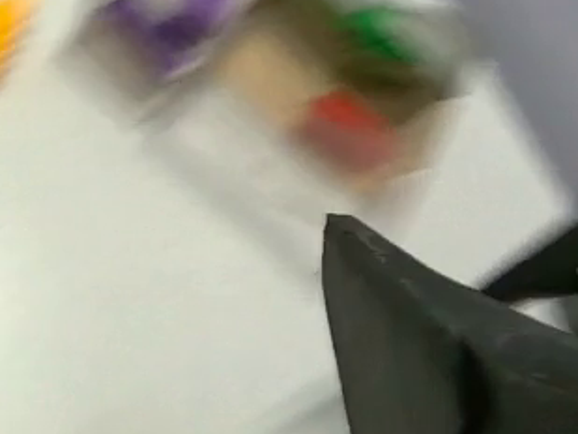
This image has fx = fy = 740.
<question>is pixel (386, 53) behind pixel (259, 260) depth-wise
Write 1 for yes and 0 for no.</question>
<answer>1</answer>
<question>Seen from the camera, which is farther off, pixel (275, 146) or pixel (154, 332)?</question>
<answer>It's pixel (275, 146).</answer>
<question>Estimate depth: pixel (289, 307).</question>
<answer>I'd say 499mm.</answer>
